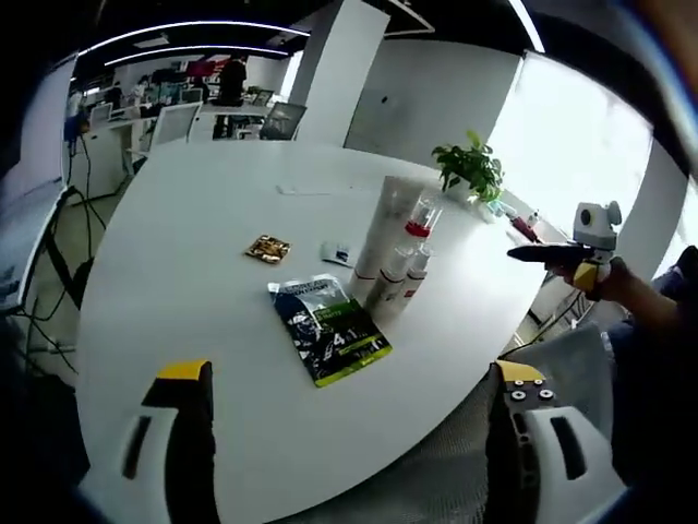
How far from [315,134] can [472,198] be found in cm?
235.3

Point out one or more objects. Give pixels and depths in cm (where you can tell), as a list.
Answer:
- clear pump bottle (422,225)
- small gold-brown packet (267,250): 36.9 cm
- tall pale tube (384,225): 28.8 cm
- flat glossy dark-and-green sachet (327,328): 29.1 cm
- smooth white round bench (196,252): 31.6 cm
- small white card (337,254): 41.5 cm

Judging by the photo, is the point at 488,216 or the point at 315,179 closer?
the point at 315,179

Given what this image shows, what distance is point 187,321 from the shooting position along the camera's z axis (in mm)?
228

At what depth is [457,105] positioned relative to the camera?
2.110m

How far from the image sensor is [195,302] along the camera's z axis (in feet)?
0.828

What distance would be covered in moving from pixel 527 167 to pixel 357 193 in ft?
7.350

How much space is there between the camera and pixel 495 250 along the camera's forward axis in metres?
0.721

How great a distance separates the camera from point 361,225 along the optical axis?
53.3 cm

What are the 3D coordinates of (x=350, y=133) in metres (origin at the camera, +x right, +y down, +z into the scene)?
(-0.048, -2.207, 3.529)

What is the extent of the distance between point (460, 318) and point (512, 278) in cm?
36.6

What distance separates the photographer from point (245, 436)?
16.0cm

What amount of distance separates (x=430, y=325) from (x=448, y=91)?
3.062 m

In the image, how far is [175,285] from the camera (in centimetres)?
25.7

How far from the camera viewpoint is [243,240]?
37.3 cm

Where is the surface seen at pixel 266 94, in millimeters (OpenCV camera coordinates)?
(-1401, -2707, 2797)

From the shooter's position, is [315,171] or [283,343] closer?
[283,343]

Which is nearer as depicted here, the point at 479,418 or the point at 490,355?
the point at 479,418
